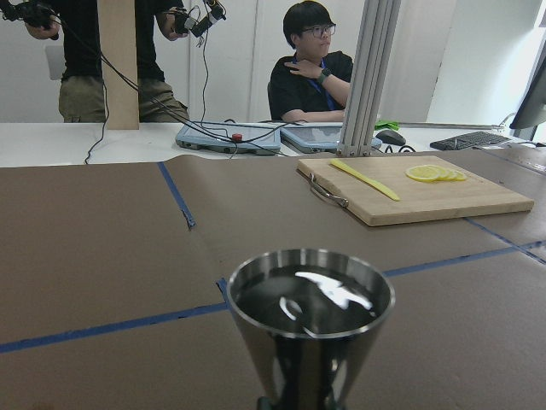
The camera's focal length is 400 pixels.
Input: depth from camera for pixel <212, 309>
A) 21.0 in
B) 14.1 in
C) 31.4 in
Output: B
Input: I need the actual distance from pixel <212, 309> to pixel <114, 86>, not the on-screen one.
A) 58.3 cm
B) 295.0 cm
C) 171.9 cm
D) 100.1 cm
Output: D
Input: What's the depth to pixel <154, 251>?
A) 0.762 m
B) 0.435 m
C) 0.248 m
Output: B
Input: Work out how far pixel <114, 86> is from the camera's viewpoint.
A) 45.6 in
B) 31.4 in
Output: A
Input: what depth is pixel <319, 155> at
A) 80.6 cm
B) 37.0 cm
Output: A
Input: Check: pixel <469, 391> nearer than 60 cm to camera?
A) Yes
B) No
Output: A
